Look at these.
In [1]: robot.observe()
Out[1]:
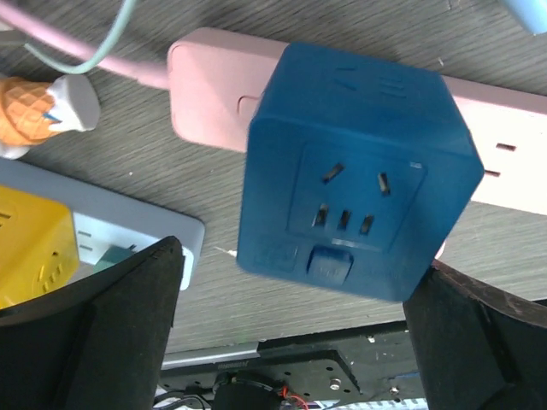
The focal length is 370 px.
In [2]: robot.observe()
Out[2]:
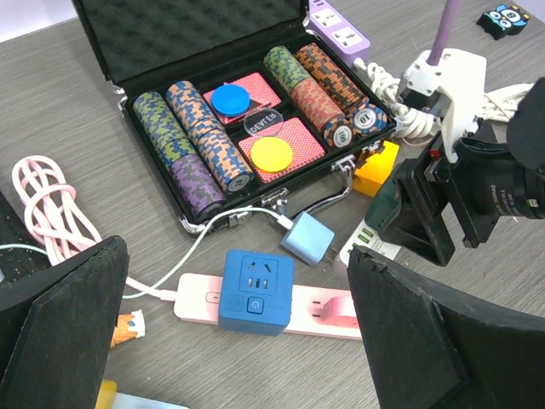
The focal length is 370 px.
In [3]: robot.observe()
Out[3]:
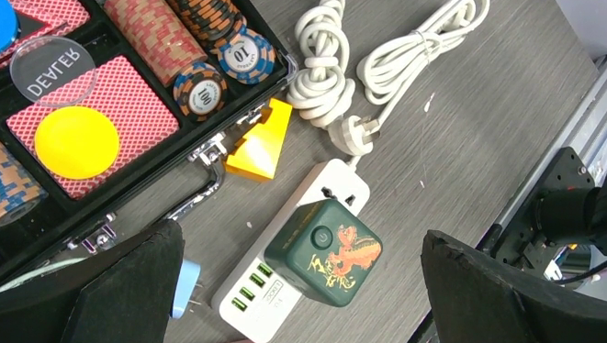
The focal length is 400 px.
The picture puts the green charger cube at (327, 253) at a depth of 26 centimeters.
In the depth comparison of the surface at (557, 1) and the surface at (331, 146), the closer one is the surface at (331, 146).
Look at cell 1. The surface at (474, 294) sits 9 centimeters from the camera.
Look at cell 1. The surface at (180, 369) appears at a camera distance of 37 centimeters.
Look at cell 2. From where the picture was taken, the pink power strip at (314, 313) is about 36 centimeters away.
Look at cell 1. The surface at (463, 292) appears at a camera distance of 9 centimeters.
